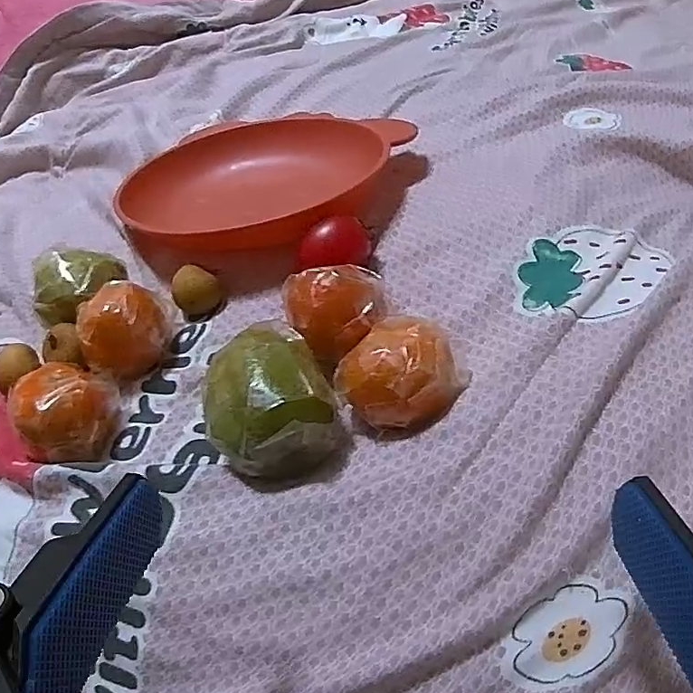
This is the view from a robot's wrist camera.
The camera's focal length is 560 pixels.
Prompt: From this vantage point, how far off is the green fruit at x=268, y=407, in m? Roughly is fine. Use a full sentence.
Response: The green fruit at x=268, y=407 lies at roughly 0.16 meters from the camera.

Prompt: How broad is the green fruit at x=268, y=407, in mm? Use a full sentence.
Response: The breadth of the green fruit at x=268, y=407 is about 43 millimeters.

